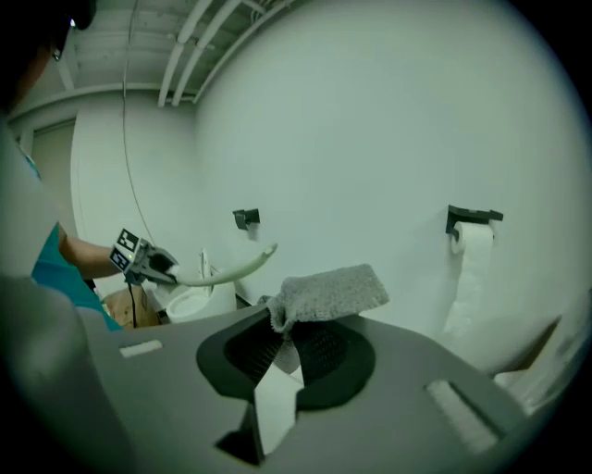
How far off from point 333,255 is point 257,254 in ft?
1.989

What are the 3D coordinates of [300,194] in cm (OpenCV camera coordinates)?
(3.5, -18.8, 67.3)

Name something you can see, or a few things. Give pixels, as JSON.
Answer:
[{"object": "grey cloth", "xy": [334, 292]}]

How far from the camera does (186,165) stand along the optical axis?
1.337 m

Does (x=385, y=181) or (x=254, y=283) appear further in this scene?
(x=254, y=283)

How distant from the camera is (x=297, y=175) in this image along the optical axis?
652mm

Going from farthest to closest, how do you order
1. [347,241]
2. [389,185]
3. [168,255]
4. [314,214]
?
[314,214] > [347,241] > [389,185] > [168,255]

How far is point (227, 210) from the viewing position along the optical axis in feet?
3.835

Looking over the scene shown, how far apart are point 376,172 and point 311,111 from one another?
1.303 ft

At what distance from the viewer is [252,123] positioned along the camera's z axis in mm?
737

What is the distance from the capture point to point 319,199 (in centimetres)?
61.6

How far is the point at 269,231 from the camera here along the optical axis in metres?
0.884

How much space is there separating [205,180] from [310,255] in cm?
138.6

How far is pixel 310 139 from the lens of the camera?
0.557 metres

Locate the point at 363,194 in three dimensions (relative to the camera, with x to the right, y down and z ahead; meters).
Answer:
(0.271, -0.146, 0.493)

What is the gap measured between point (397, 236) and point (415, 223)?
0.082 metres

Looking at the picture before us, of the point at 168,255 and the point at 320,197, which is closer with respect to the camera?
the point at 168,255

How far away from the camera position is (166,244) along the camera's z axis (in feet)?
4.158
